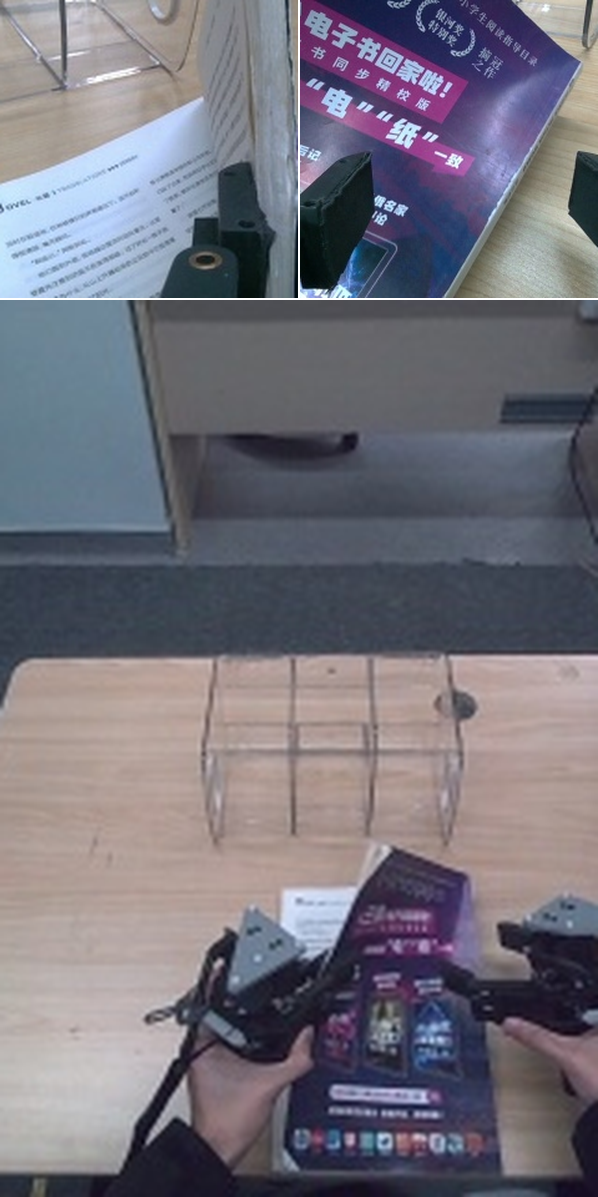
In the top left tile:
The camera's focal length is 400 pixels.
For this image, is the camera closer to the white printed page near x=95, y=221 or not, when compared with the spot at pixel x=162, y=69?
yes

Depth estimate for the spot at pixel x=276, y=58, please.
approximately 3.2 inches

Please estimate how far the spot at pixel x=276, y=58 lies from the spot at pixel x=126, y=93.
approximately 8.5 inches

The spot at pixel x=280, y=119 or the spot at pixel x=132, y=245: which one is nearer the camera?
the spot at pixel x=280, y=119

Need depth of the spot at pixel x=104, y=139 from the camera.
approximately 10.0 inches

How far from the spot at pixel x=104, y=139 is the white printed page near x=95, y=221?
approximately 2.5 inches

Tell me the distance between the camera and the spot at pixel x=280, y=149.
approximately 3.2 inches

Estimate how far from the lens the spot at pixel x=126, y=93 is.
approximately 11.5 inches

